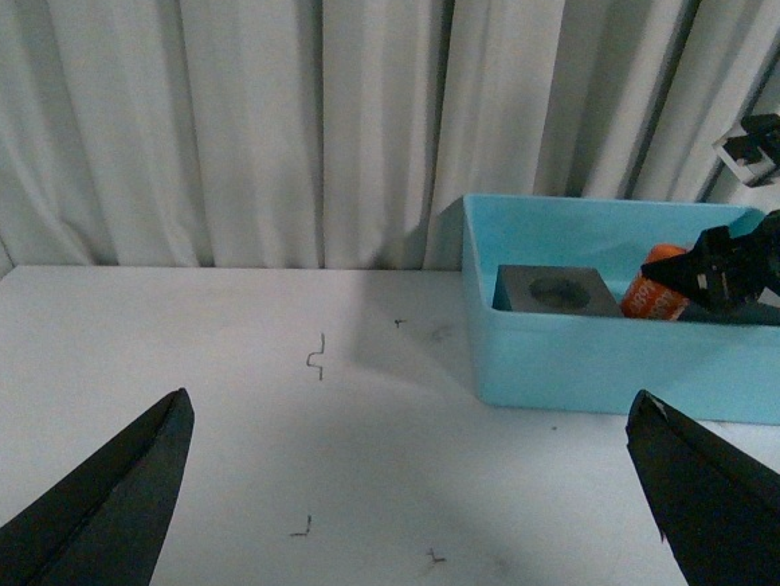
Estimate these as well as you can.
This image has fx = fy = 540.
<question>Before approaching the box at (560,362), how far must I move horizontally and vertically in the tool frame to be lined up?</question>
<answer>Right 15.8 centimetres and down 19.5 centimetres.</answer>
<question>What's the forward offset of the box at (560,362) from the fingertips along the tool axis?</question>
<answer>25.6 centimetres.</answer>
